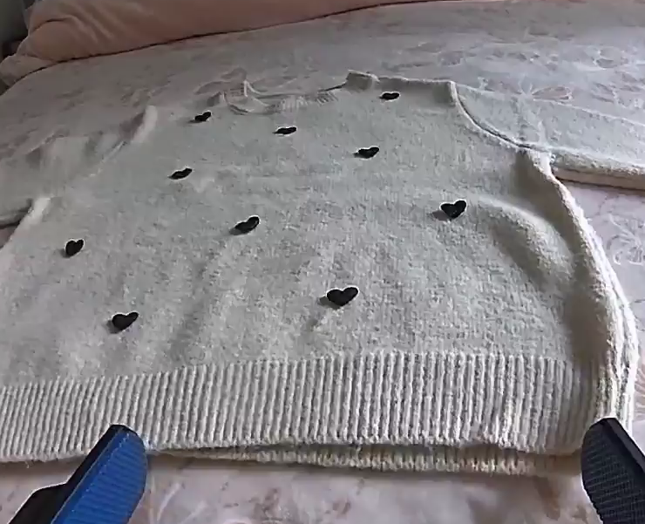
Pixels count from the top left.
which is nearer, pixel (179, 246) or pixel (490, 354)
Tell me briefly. Depth-wise, of pixel (179, 246) and pixel (490, 354), the nearer is pixel (490, 354).
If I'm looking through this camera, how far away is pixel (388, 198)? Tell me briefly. Pixel (388, 198) has a depth from the camera of 0.464 m.
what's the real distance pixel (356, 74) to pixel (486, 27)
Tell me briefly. Pixel (356, 74) and pixel (486, 27) sit about 0.395 m from each other.
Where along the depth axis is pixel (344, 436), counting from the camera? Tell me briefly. Measured from the camera, pixel (344, 436) is 0.277 m away.
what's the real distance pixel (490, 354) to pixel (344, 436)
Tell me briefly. Between pixel (490, 354) and pixel (344, 436), the distance is 0.103 m.
